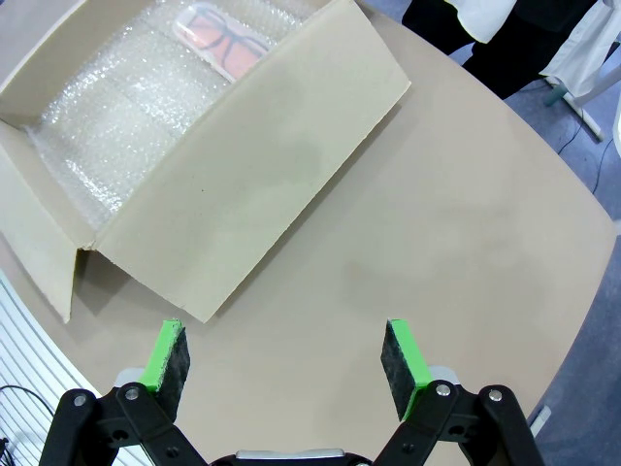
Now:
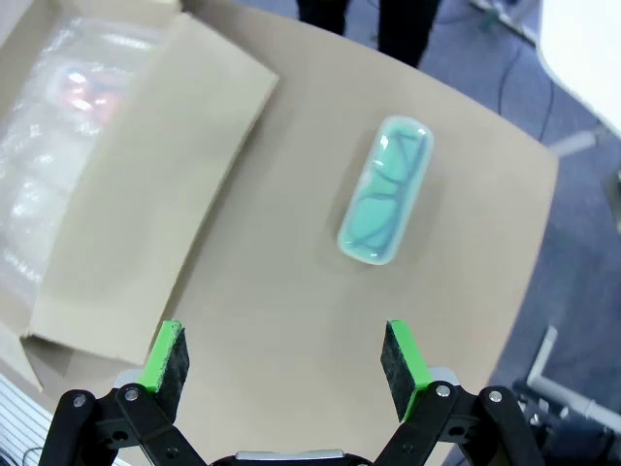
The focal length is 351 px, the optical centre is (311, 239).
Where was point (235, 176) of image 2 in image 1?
[352, 161]
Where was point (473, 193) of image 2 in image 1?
[548, 238]
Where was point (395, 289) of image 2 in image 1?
[471, 307]
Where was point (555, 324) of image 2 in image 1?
[550, 405]
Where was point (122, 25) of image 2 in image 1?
out of view
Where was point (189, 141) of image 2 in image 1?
[329, 111]
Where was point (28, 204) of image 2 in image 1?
[115, 124]
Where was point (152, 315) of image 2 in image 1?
[236, 271]
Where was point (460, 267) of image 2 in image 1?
[527, 302]
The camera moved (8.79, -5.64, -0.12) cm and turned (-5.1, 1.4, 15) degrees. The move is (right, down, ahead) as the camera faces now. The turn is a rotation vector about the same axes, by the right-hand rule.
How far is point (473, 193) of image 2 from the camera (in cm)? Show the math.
Match in image 1: (548, 238)
Lens distortion: too large to triangulate
Depth ≈ 37.4 cm
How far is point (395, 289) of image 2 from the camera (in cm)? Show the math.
Match in image 1: (471, 307)
Lens distortion: too large to triangulate
Depth ≈ 36.4 cm
